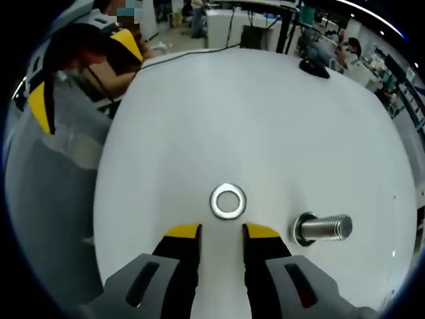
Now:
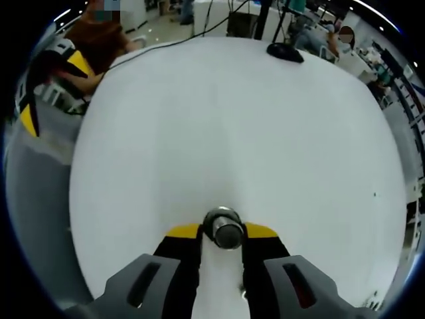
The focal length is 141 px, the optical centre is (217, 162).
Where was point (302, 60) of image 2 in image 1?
[328, 76]
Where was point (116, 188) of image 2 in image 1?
[177, 200]
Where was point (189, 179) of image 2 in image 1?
[271, 188]
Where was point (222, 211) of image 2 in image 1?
[306, 216]
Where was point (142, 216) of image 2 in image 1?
[218, 232]
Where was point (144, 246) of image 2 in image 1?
[219, 267]
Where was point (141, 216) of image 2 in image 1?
[217, 232]
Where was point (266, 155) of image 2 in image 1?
[326, 164]
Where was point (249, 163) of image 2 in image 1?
[316, 171]
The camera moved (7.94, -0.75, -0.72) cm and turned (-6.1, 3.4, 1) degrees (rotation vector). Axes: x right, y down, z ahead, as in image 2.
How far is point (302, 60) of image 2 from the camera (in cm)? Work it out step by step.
Same point in image 1: (328, 76)
Lens distortion: too large to triangulate
Depth ≈ 25.3 cm
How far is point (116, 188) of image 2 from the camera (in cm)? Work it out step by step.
Same point in image 1: (177, 200)
Lens distortion: too large to triangulate
Depth ≈ 14.3 cm
